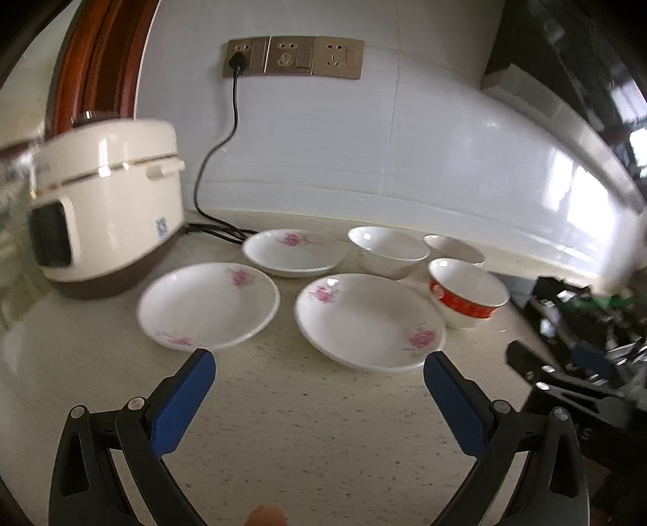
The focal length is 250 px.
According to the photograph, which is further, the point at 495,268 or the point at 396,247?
the point at 495,268

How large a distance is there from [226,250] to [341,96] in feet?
1.08

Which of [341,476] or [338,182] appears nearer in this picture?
[341,476]

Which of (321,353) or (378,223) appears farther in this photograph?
(378,223)

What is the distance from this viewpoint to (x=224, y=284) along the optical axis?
28.3cm

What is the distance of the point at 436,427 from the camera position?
152 mm

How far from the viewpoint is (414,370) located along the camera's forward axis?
20.6 cm

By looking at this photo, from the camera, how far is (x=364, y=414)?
164 mm

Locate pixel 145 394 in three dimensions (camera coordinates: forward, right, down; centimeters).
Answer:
(14.8, -14.2, 9.6)

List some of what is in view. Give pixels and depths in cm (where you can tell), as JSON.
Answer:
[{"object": "plain white bowl", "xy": [388, 251]}, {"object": "dark-rimmed bowl", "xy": [453, 249], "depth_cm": 37.4}, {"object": "cream rice cooker", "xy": [105, 210]}, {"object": "red-banded bowl", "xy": [467, 292]}]

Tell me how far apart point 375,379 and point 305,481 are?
0.343 feet

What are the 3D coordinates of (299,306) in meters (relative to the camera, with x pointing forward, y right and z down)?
(0.233, -0.020, 0.029)

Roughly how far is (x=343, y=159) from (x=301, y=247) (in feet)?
0.57

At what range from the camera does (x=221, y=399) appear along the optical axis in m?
0.16

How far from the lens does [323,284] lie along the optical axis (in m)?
0.28

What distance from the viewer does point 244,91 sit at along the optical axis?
1.123 ft

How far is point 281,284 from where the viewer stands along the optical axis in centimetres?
31.2

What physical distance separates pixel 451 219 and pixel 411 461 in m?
0.44
